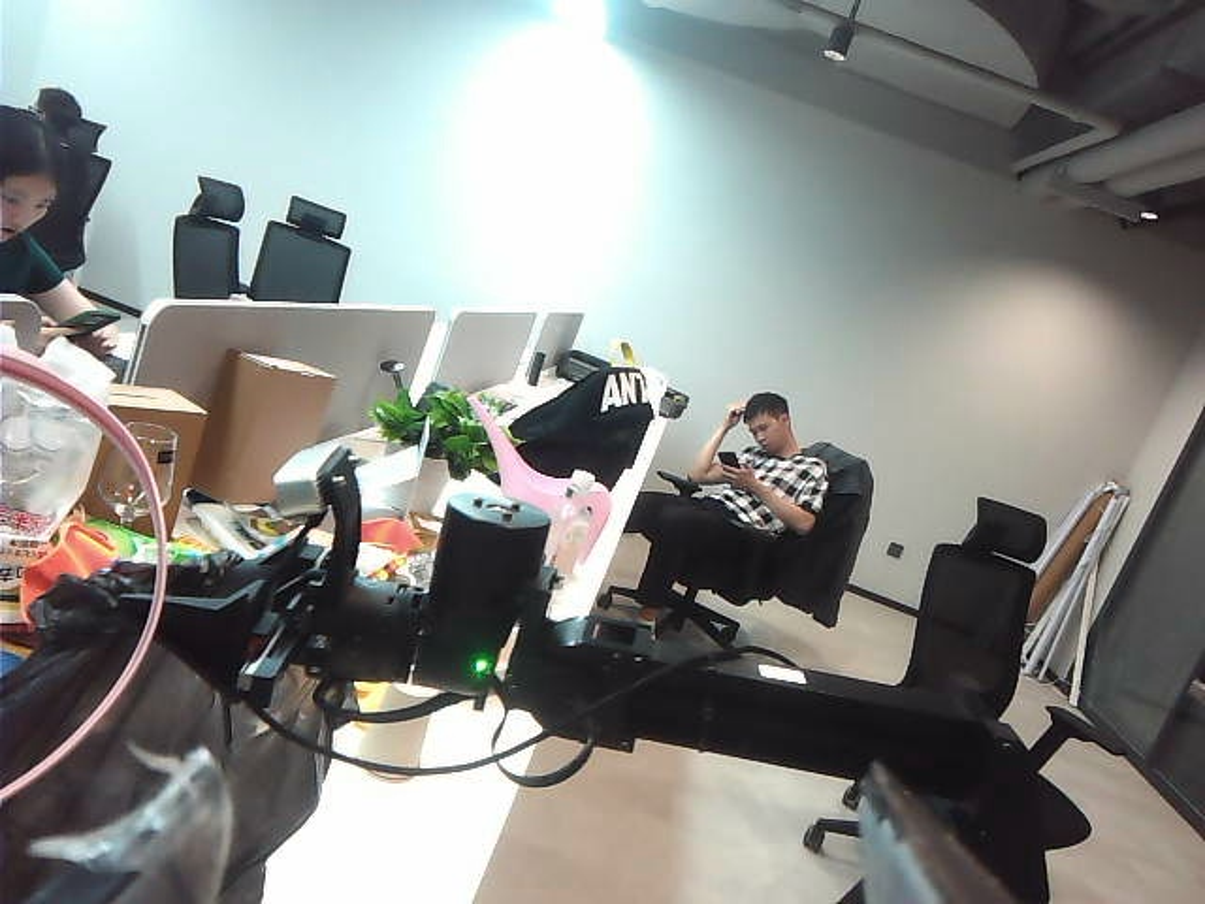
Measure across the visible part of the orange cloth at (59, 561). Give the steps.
Actual span ≈ 10.1 cm
Edge pixels: (21, 588), (102, 533)
Span in the image = sqrt((102 - 21)^2 + (588 - 533)^2) = 98 px
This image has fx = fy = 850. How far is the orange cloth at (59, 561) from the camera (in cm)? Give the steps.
Distance from the camera = focal length * actual span / span in the image = 850 * 10.1 / 98 = 87.6 cm
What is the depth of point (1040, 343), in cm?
495.9
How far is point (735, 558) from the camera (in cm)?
347.3
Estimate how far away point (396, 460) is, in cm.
158.1
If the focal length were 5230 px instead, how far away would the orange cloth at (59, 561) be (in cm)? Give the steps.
Distance from the camera = focal length * actual span / span in the image = 5230 * 10.1 / 98 = 539.0 cm
